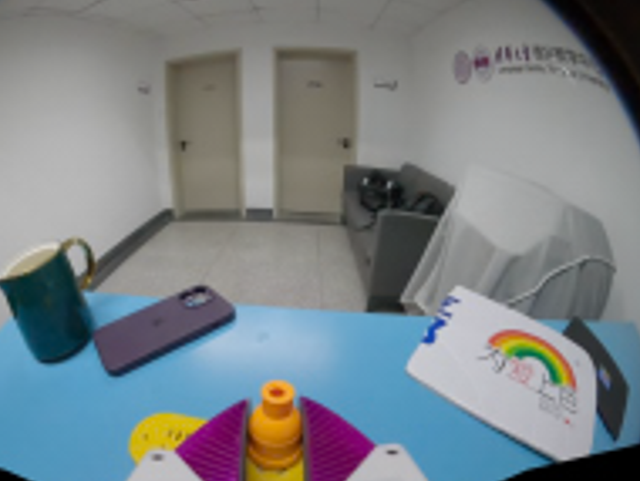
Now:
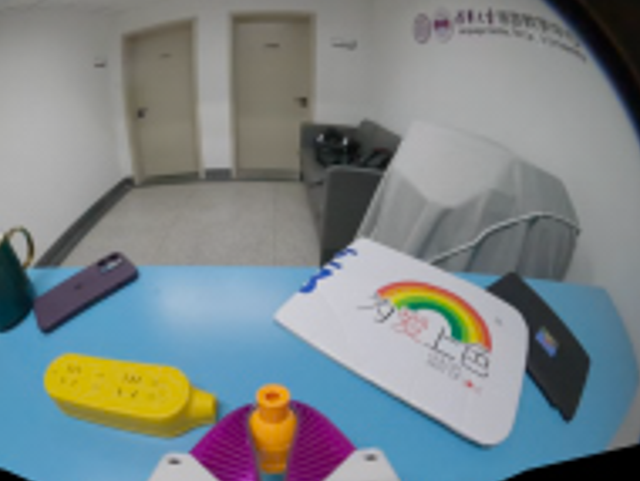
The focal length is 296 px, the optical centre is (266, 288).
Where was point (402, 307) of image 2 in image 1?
[511, 356]
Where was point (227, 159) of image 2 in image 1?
[270, 199]
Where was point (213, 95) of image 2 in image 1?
[258, 133]
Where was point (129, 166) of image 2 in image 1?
[170, 198]
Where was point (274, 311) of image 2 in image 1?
[403, 362]
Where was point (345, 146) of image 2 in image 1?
[389, 190]
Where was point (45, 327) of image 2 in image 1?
[113, 369]
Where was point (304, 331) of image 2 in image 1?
[438, 384]
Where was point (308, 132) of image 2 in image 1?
[351, 175]
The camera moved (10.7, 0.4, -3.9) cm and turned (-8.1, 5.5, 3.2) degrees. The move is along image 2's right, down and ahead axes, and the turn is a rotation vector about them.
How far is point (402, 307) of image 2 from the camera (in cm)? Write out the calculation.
In image 1: (511, 356)
Lens distortion: too large to triangulate
Estimated depth ≈ 31.9 cm
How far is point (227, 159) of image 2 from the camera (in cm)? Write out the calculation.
In image 1: (270, 199)
Lens distortion: too large to triangulate
Estimated depth ≈ 315.3 cm
